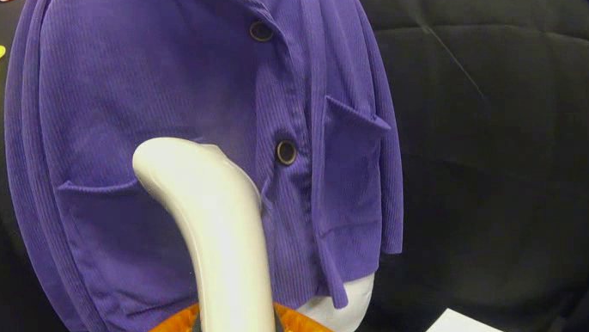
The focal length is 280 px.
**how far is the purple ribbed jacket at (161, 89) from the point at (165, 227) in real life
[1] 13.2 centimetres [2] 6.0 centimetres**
[1]

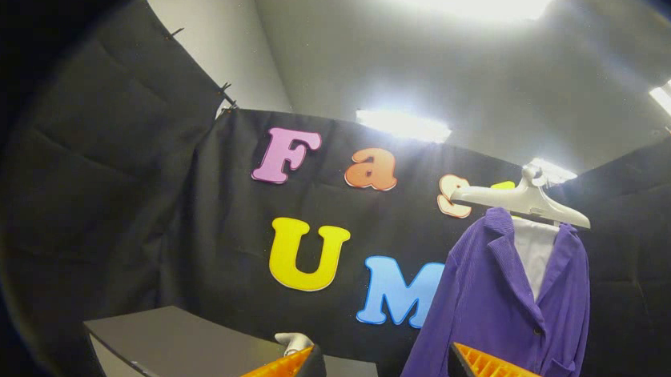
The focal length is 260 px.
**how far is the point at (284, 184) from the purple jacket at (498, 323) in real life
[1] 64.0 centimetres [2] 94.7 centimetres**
[2]

